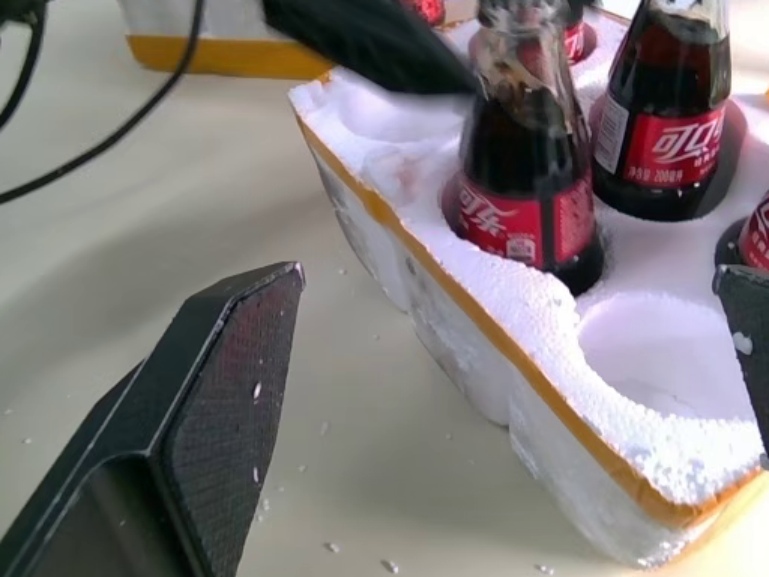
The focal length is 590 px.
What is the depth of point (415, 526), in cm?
23.8
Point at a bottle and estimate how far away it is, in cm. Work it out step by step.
Position in the image: (660, 123)
Edges: (620, 45), (730, 63)
Span in pixels = sqrt((730 - 620)**2 + (63 - 45)**2) = 111 px
Actual span ~ 4.2 cm
Depth = focal length * actual span / span in pixels = 590 * 4.2 / 111 = 22.3 cm
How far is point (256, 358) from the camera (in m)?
0.076
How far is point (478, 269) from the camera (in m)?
0.208
